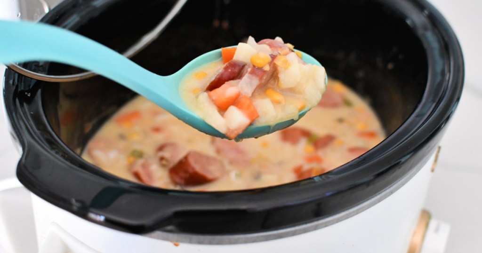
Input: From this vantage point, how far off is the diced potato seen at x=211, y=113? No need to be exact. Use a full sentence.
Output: The diced potato seen at x=211, y=113 appears at a camera distance of 44cm.
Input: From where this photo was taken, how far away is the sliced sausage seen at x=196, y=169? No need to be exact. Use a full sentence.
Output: Measured from the camera, the sliced sausage seen at x=196, y=169 is 54cm away.
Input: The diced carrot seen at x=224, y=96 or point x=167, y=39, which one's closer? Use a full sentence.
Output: From the camera's viewpoint, the closer of point x=167, y=39 and the diced carrot seen at x=224, y=96 is the diced carrot seen at x=224, y=96.
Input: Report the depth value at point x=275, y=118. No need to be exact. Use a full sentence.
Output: Point x=275, y=118 has a depth from the camera of 45cm.
